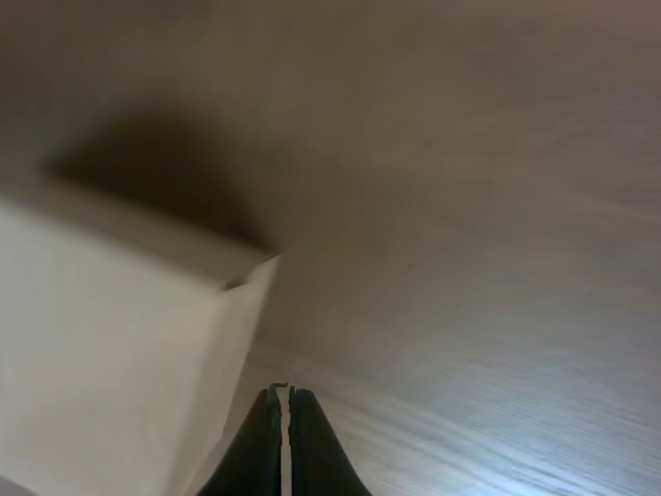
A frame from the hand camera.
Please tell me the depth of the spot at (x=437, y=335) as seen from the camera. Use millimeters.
approximately 272 millimeters
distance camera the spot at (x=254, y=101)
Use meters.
approximately 0.27 meters
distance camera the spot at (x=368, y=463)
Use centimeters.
approximately 29 centimeters
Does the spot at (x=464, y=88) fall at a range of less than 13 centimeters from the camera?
no
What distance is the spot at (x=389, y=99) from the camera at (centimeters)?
approximately 26 centimeters
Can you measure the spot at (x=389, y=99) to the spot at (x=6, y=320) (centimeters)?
approximately 23 centimeters
